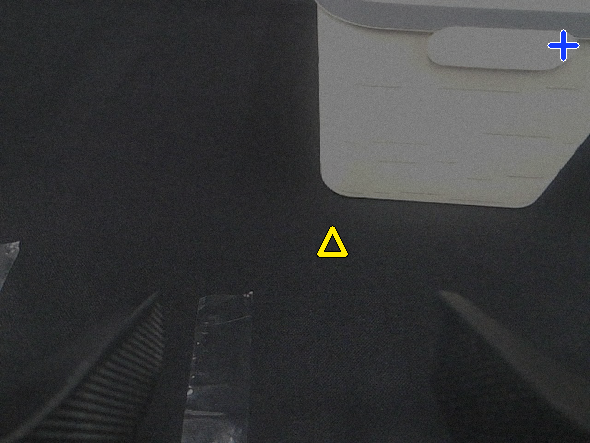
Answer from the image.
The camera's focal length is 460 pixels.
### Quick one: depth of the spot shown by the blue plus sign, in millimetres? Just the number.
272

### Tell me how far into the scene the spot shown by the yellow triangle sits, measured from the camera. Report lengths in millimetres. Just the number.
410

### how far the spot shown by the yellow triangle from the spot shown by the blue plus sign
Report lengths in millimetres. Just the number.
224

